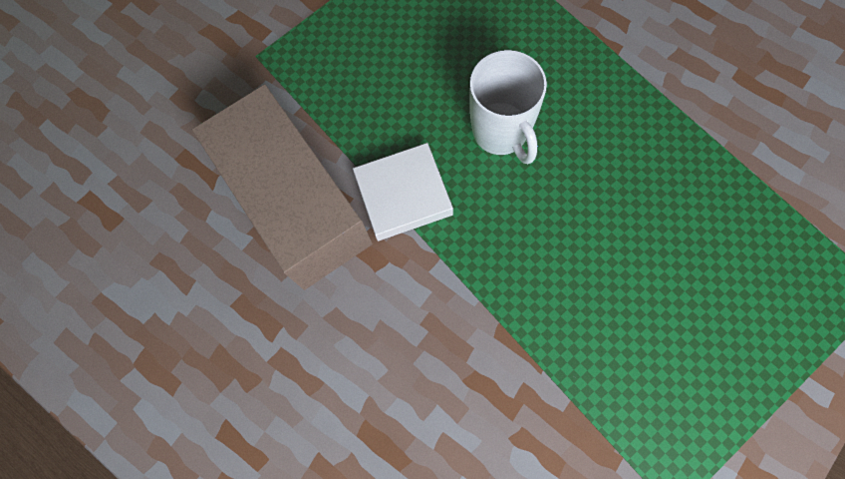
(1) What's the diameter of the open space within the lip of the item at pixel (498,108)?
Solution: 7 centimetres
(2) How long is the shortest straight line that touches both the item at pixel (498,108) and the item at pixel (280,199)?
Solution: 16 centimetres
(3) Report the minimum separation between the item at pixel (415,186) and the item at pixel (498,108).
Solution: 5 centimetres
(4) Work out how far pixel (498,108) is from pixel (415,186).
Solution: 14 centimetres
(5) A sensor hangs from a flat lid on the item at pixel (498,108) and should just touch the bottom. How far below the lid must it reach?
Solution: 10 centimetres
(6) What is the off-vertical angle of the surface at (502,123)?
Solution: 0 degrees
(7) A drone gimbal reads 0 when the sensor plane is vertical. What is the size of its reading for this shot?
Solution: 73 degrees
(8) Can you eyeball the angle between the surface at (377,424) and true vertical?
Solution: 90 degrees
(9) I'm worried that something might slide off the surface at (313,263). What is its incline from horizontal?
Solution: 90 degrees
